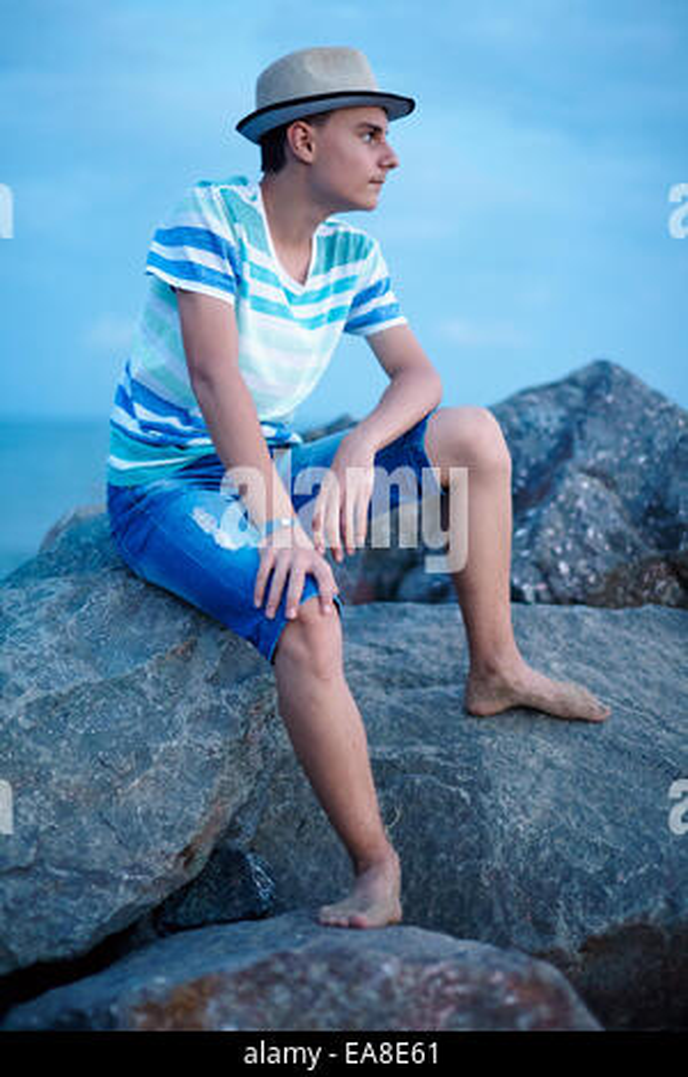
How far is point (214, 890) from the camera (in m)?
2.613
